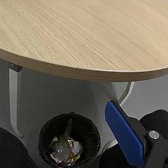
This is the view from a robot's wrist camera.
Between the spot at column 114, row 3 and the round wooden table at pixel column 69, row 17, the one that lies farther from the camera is the spot at column 114, row 3.
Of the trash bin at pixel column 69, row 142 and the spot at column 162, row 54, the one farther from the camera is the trash bin at pixel column 69, row 142.
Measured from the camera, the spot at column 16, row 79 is 48cm away.
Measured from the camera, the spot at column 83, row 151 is 76cm away.
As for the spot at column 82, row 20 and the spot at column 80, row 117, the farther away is the spot at column 80, row 117.
